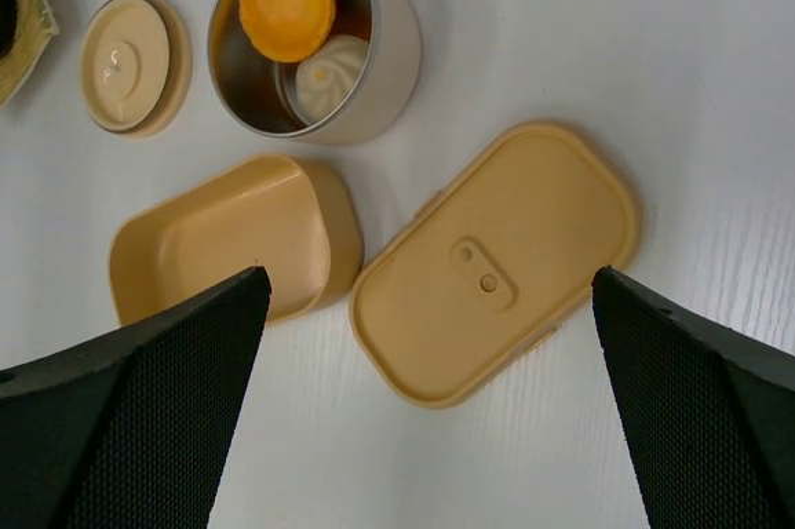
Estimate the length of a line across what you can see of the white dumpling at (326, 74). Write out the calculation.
Real size ≈ 5.4 cm
Opposite edges: (306, 116), (346, 35)
Apparent size = √((346 - 306)² + (116 - 35)²) = 90 px
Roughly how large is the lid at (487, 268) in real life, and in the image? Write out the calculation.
Real size ≈ 18.4 cm
Opposite edges: (378, 370), (603, 162)
Apparent size = √((603 - 378)² + (370 - 162)²) = 306 px
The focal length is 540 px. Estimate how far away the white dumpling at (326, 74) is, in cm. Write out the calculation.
Depth = focal length · real size / apparent size = 540 · 5.4 / 90 = 32.4 cm
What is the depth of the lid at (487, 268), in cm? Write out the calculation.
Depth = focal length · real size / apparent size = 540 · 18.4 / 306 = 32.5 cm
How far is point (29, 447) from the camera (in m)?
0.062
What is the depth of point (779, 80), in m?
0.258
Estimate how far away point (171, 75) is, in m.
0.403
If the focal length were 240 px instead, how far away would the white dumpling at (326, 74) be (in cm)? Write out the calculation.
Depth = focal length · real size / apparent size = 240 · 5.4 / 90 = 14.4 cm
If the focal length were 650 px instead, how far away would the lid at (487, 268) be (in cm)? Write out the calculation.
Depth = focal length · real size / apparent size = 650 · 18.4 / 306 = 39.1 cm
